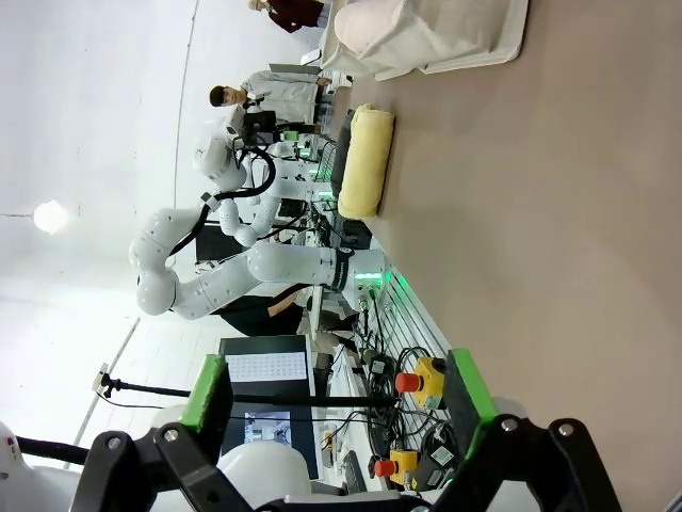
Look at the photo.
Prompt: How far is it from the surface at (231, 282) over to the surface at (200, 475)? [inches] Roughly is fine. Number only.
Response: 39

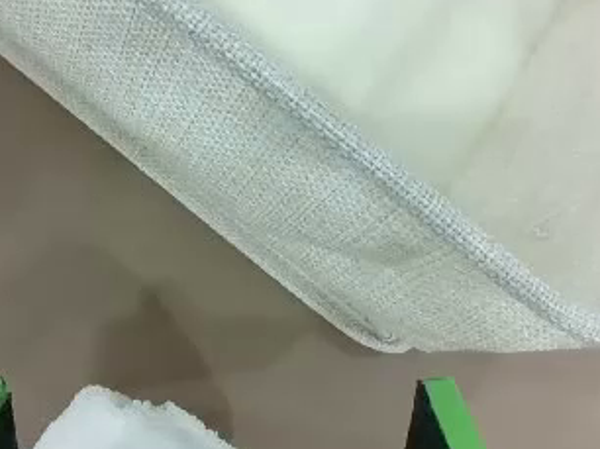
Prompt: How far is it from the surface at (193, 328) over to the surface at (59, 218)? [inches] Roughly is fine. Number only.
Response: 2

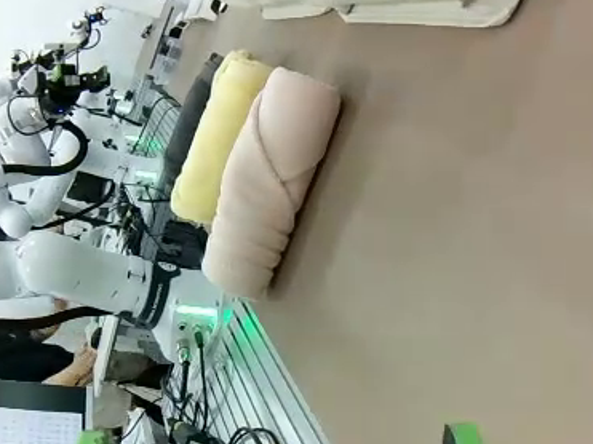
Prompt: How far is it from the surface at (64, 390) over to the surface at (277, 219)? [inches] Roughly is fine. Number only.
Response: 42

